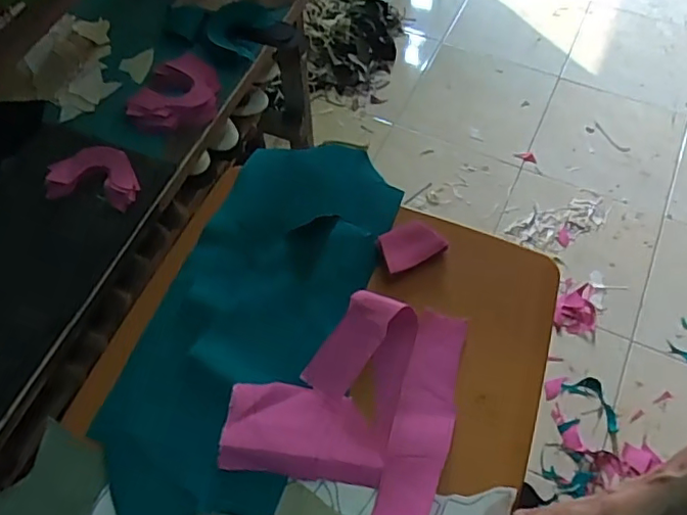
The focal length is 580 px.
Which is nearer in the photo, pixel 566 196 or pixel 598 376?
pixel 598 376

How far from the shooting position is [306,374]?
64.8 cm

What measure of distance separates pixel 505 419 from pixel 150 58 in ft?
2.921

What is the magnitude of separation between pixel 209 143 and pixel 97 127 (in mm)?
288

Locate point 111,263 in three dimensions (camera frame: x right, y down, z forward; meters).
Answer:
(-0.346, 0.008, 0.872)

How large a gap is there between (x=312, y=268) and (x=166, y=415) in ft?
0.770

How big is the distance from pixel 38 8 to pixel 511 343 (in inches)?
42.10

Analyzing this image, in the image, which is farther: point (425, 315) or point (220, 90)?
point (220, 90)

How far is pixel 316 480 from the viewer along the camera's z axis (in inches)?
23.40

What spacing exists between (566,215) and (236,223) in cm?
110.0

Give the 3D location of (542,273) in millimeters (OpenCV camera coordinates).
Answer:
(242, 19, 711)

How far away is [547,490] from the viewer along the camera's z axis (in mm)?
1238

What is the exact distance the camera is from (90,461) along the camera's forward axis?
0.622m

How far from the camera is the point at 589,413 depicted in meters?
1.333

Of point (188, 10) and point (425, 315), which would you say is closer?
point (425, 315)

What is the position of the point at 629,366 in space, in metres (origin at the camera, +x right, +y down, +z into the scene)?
(0.677, 0.258, 1.383)

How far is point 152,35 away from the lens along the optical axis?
3.650 ft

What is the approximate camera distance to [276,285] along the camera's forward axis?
2.307 feet

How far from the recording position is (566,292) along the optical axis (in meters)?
1.468

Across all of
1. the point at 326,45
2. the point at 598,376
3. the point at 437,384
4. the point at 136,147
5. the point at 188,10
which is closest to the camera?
the point at 437,384

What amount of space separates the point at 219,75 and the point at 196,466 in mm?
696

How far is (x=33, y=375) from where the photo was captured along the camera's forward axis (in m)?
0.800

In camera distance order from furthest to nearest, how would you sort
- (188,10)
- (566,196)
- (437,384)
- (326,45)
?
(326,45) → (566,196) → (188,10) → (437,384)
